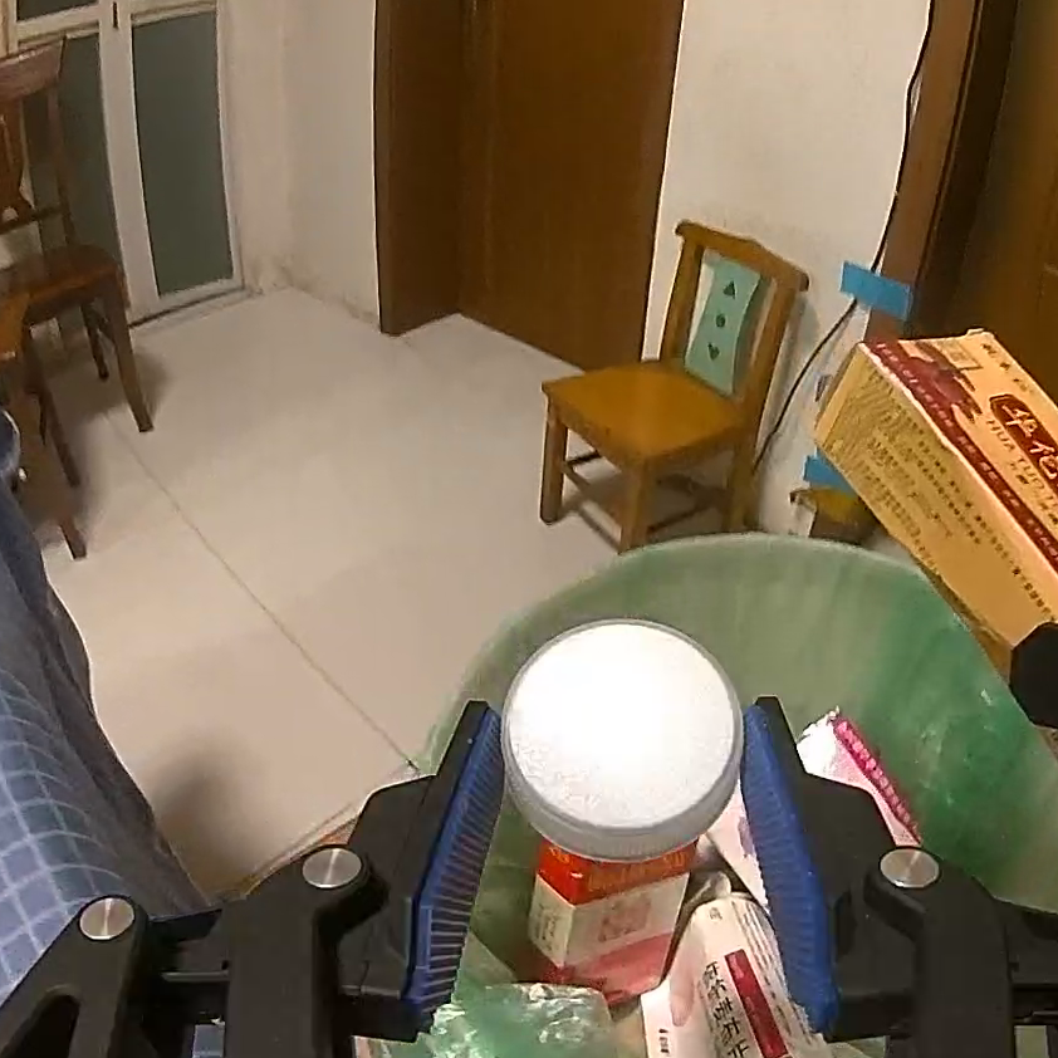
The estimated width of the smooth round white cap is 3.2 centimeters.
